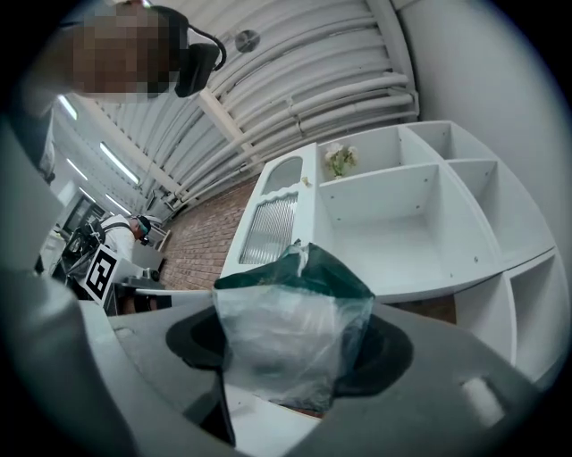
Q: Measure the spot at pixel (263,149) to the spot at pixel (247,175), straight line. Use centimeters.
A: 44.8cm
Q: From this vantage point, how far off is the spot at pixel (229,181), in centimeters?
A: 176.3cm
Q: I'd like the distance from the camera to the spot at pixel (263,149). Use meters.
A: 1.300m
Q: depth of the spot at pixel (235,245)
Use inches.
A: 17.6in
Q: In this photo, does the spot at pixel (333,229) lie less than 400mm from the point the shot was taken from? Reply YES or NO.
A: NO
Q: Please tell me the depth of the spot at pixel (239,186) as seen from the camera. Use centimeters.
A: 167.0cm
